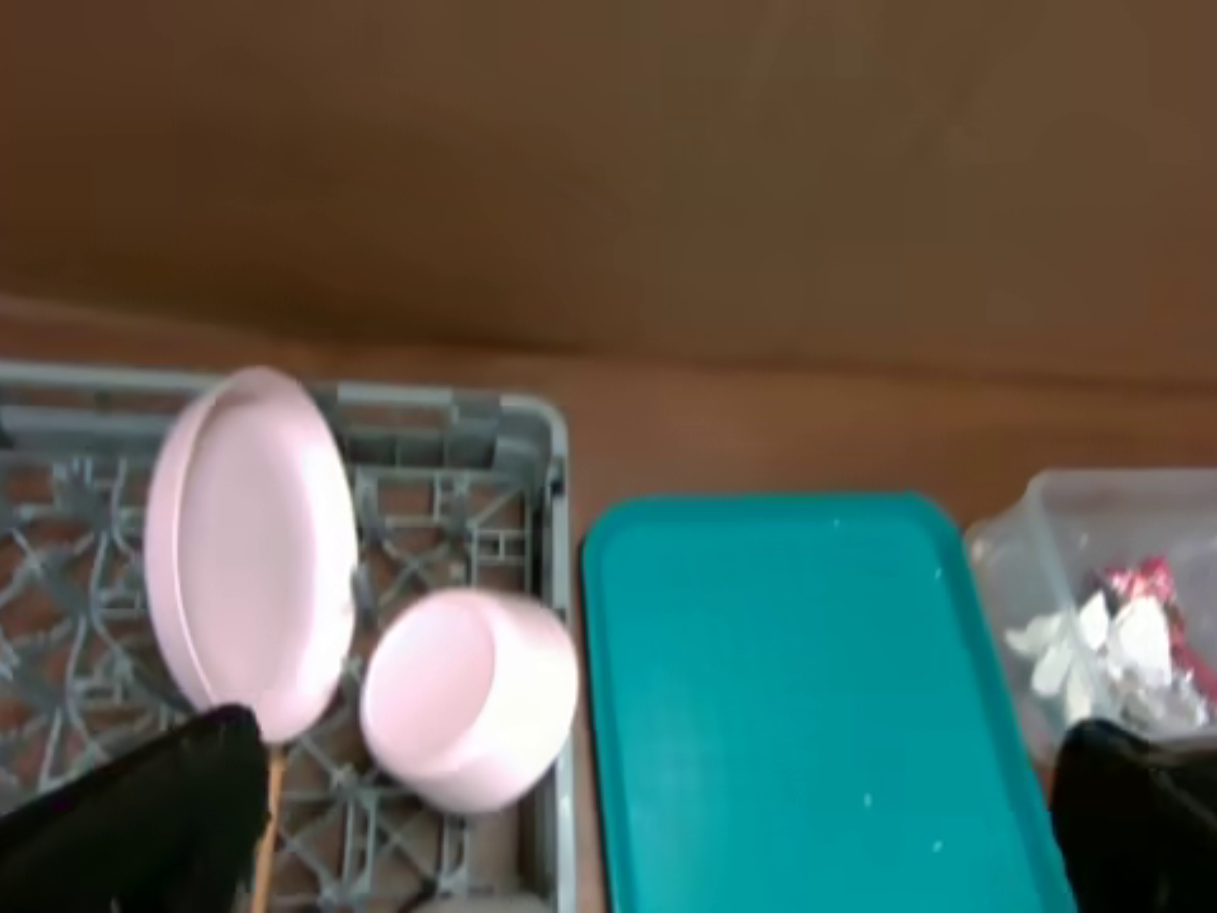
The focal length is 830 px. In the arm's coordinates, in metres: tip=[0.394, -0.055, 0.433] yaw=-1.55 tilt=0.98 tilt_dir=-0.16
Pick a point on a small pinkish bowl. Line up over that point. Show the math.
Small pinkish bowl: at (467, 708)
Spot straight below the gripper: (457, 868)
Error right in the picture ~ -0.010 m
Error up in the picture ~ 0.067 m
Picture right, in the arm's axes = (cos(yaw), sin(yaw)) = (cos(-1.55), sin(-1.55)) = (0.021, -1.000)
Picture up, in the arm's axes = (-sin(yaw), cos(yaw)) = (1.000, 0.021)
Move = error right * picture right + error up * picture up = -0.010 * (0.021, -1.000) + 0.067 * (1.000, 0.021) = (0.067, 0.011) m
New position = tip + move = (0.394, -0.055) + (0.067, 0.011) = (0.461, -0.044) m
Distance to move = sqrt(0.067**2 + 0.011**2) = 0.068 m
Lined up already (within 0.02 m)? 0.068 >= 0.02, so no
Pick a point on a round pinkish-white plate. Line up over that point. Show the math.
Round pinkish-white plate: at (247, 521)
Spot straight below the gripper: (457, 868)
Error right in the picture ~ -0.132 m
Error up in the picture ~ 0.157 m
Picture right, in the arm's axes = (cos(yaw), sin(yaw)) = (cos(-1.55), sin(-1.55)) = (0.021, -1.000)
Picture up, in the arm's axes = (-sin(yaw), cos(yaw)) = (1.000, 0.021)
Move = error right * picture right + error up * picture up = -0.132 * (0.021, -1.000) + 0.157 * (1.000, 0.021) = (0.154, 0.135) m
New position = tip + move = (0.394, -0.055) + (0.154, 0.135) = (0.548, 0.080) m
Distance to move = sqrt(0.154**2 + 0.135**2) = 0.205 m
Lined up already (within 0.02 m)? 0.205 >= 0.02, so no
